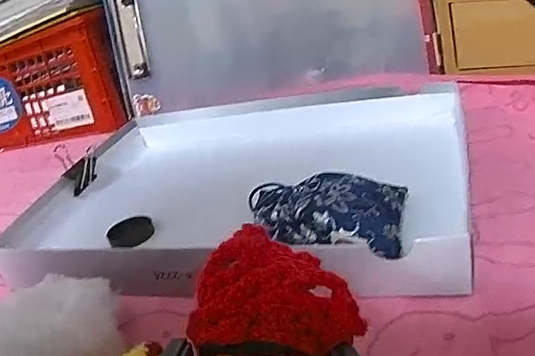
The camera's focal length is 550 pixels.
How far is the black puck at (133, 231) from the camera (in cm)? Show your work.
True size ≈ 3.4 cm
Edge pixels: (108, 240), (153, 225)
Apparent size = √((153 − 108)² + (240 − 225)²) = 47 px
Distance from the camera = focal length × true size ÷ apparent size = 550 × 3.4 ÷ 47 = 39.8 cm
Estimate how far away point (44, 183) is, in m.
0.525
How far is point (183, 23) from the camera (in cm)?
55.5
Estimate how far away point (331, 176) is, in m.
0.314
